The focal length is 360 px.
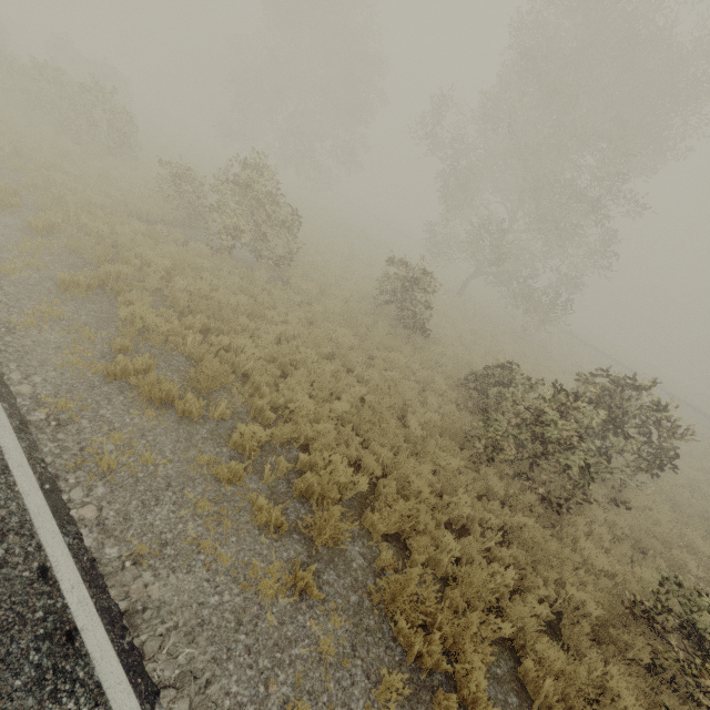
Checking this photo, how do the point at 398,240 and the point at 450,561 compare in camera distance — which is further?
the point at 398,240

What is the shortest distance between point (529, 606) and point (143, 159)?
24.6 m

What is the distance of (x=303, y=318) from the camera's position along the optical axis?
440 inches

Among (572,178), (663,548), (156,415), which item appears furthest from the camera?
(572,178)

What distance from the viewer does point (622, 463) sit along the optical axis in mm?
13195

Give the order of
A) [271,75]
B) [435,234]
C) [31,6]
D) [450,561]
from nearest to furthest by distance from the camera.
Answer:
1. [450,561]
2. [435,234]
3. [271,75]
4. [31,6]

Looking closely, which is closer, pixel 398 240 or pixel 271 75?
pixel 271 75

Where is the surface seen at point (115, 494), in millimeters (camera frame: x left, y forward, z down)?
(3052, 4531, 1777)

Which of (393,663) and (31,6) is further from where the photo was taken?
(31,6)

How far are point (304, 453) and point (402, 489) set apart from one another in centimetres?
209

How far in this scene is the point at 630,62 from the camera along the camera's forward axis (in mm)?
16812

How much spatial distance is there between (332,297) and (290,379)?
6851mm

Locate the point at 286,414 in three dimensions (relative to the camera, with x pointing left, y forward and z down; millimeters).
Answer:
(1429, 7434, 1243)

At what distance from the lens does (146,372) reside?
6.54 meters

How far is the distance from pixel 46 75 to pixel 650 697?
28375 mm

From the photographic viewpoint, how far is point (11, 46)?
32969mm

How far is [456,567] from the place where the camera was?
5660 millimetres

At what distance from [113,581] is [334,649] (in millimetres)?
2576

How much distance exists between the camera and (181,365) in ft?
23.4

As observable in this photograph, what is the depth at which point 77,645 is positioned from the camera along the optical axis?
316cm

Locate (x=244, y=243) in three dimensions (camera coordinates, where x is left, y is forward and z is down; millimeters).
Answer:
(4759, 15305, -4807)
